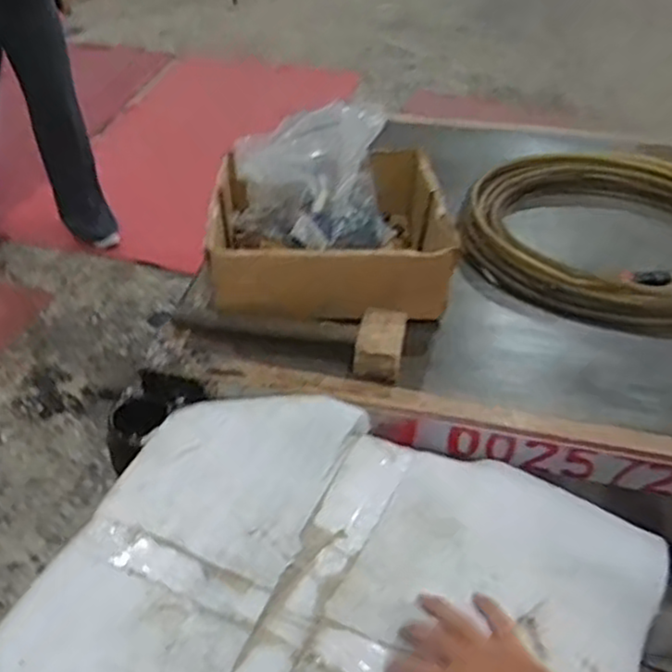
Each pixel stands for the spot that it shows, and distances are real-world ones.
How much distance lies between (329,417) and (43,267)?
175.8 cm

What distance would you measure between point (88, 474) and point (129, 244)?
3.508ft

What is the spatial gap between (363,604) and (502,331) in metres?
0.465

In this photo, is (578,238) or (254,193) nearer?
(254,193)

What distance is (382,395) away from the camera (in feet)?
2.931

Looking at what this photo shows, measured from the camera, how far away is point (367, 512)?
749 millimetres

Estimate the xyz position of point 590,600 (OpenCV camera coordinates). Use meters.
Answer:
(0.228, 0.240, 0.714)

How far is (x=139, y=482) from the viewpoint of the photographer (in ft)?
2.593

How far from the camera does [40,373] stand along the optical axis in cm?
190.6

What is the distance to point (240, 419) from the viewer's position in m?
0.839

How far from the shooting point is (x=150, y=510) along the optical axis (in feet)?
2.432

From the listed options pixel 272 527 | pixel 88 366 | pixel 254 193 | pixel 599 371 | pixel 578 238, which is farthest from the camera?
pixel 88 366

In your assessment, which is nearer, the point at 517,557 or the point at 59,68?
the point at 517,557

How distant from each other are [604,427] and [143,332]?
1.473m

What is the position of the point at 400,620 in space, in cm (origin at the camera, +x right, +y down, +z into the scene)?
(5.3, 24.7, 66.1)

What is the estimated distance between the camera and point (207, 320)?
0.962 m

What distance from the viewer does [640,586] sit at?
0.733 metres

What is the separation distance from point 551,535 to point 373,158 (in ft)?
2.055

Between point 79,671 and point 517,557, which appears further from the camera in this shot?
point 517,557

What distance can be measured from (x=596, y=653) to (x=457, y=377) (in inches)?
14.17

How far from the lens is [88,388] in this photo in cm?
186.6

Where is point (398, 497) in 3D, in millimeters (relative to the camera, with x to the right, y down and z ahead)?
(59, 159, 748)

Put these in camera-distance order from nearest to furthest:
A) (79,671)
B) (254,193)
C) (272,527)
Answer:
(79,671) < (272,527) < (254,193)
